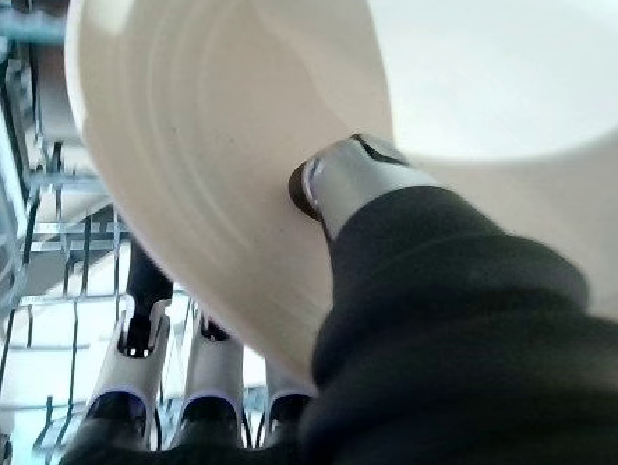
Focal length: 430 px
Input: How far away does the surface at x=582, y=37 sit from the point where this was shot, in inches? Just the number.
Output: 6
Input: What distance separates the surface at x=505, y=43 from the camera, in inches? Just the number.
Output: 6
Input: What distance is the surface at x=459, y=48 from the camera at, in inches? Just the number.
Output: 6
